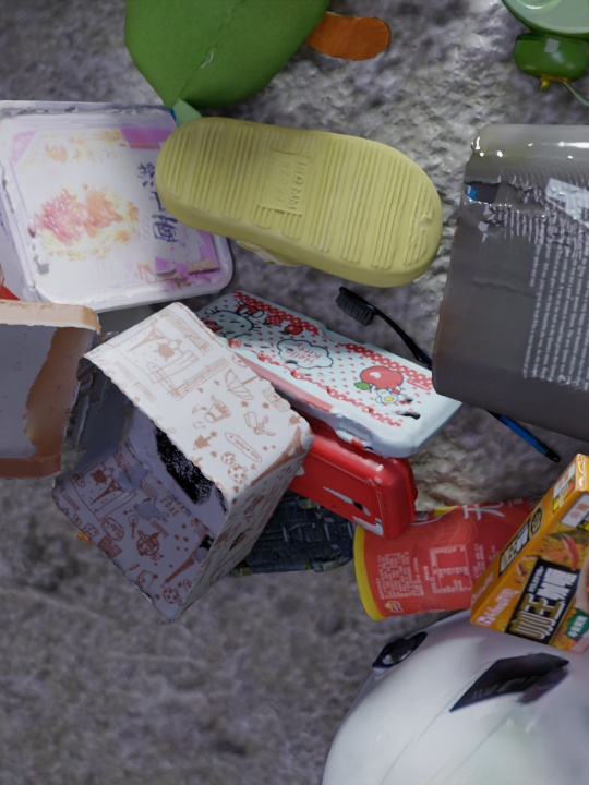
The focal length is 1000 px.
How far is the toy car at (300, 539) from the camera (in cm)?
71.4
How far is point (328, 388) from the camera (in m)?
0.620
